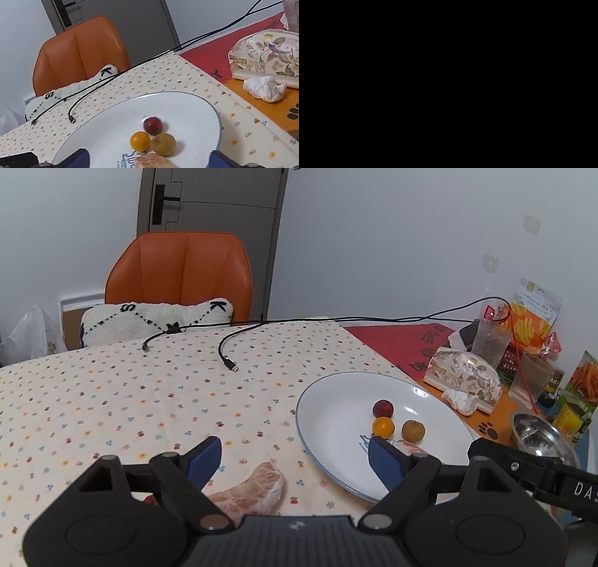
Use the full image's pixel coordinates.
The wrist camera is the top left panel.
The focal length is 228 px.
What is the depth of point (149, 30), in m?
1.789
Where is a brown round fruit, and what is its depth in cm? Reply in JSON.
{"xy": [163, 144], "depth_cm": 24.4}
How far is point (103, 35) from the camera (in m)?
0.876
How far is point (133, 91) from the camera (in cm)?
46.0
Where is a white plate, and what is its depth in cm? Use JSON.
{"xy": [190, 116], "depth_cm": 27.1}
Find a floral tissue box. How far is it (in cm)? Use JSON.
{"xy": [275, 59], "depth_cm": 27.6}
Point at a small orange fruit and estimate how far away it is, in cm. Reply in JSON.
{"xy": [140, 141], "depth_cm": 26.8}
